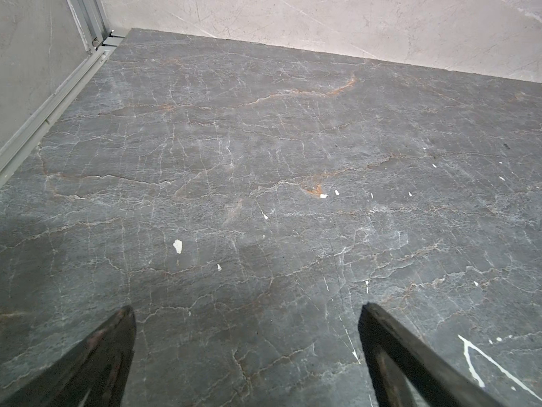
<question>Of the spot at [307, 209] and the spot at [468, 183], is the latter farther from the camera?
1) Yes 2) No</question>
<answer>1)</answer>
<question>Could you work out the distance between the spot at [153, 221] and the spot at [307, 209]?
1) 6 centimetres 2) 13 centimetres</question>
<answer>2)</answer>
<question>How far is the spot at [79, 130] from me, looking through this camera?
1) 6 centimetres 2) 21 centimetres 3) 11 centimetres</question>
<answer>2)</answer>
